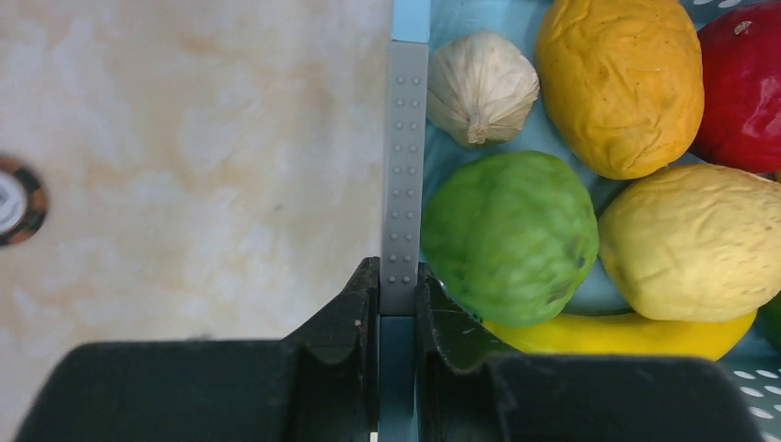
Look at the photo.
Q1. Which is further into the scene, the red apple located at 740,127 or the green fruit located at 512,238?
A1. the red apple

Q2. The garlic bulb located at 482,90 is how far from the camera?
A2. 15.0 cm

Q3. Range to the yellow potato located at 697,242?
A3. 14.6 cm

